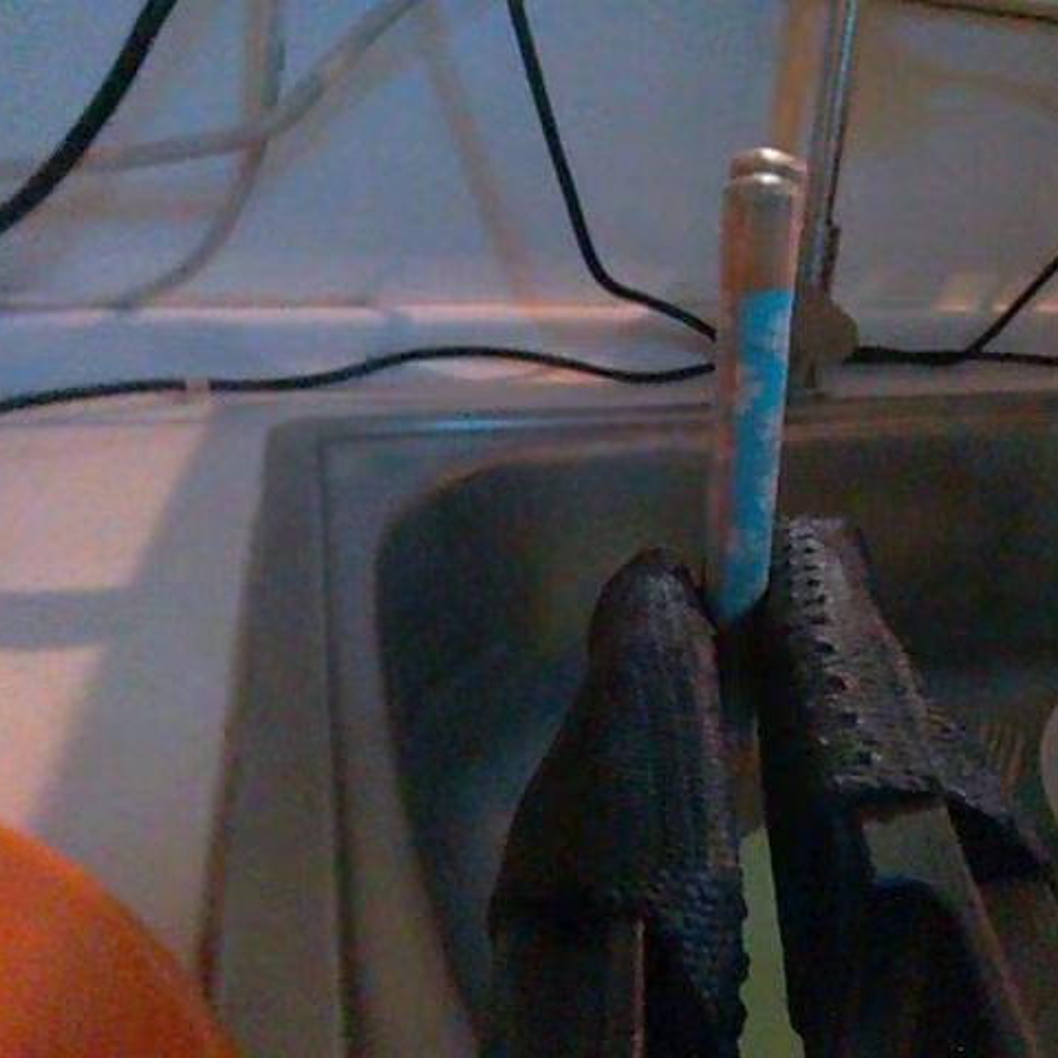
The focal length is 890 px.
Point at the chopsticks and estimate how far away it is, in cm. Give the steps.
Position in the image: (748, 375)
Endpoints: (730, 620), (766, 148)
Span in the image = sqrt((766 - 730)^2 + (620 - 148)^2) = 473 px
Physical span ≈ 4.4 cm
Depth = focal length * physical span / span in the image = 890 * 4.4 / 473 = 8.3 cm
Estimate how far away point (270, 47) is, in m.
0.34
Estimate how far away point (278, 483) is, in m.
0.31
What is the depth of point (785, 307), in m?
0.08
